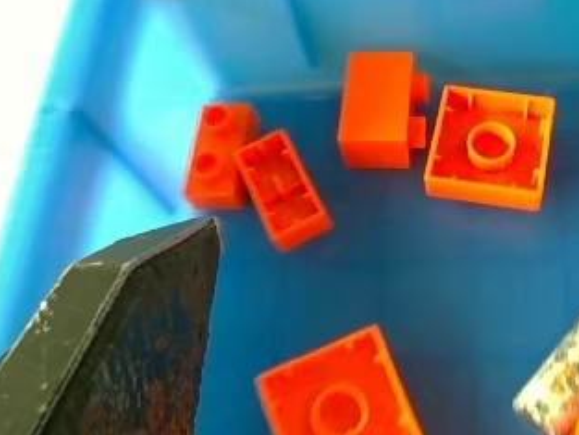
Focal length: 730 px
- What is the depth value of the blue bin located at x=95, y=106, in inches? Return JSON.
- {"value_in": 6.7}
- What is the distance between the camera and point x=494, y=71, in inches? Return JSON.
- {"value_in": 7.9}
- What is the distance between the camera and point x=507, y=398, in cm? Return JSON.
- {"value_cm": 16.7}
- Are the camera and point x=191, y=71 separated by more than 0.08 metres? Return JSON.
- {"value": true}
